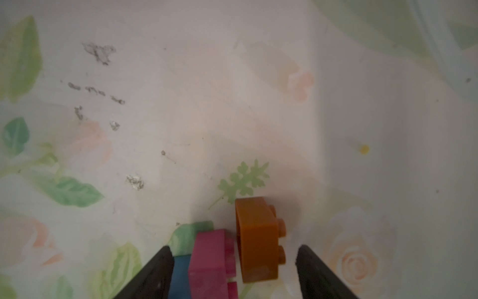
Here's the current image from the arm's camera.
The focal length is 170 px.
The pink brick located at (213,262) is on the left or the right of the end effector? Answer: left
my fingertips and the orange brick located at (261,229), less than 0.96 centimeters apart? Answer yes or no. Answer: no
